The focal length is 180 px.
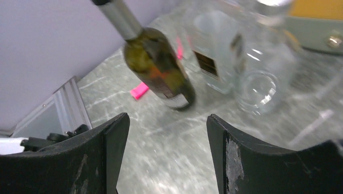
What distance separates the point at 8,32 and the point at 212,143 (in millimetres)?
539

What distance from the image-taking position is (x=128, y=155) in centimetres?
40.5

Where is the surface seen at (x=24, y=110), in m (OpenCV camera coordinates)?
(-0.491, 0.048, 0.568)

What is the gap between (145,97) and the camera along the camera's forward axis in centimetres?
45.5

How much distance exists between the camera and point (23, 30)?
42.3 cm

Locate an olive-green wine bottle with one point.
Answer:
(159,75)

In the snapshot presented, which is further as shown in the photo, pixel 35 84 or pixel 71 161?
pixel 35 84

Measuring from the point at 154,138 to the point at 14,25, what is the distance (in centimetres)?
42.1

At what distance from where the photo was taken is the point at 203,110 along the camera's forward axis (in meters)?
0.389

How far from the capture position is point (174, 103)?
35.3cm

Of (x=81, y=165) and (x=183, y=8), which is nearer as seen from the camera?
(x=81, y=165)

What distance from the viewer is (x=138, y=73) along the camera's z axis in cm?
26.5

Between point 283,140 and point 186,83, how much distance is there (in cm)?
20.4

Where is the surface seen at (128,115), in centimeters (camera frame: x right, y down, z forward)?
(-11.8, 4.8, 45.1)

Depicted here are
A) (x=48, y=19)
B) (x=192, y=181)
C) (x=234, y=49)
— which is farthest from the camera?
(x=48, y=19)

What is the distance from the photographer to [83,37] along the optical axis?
51.1 cm

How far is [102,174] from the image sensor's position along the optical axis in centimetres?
9.6

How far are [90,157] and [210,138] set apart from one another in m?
0.088
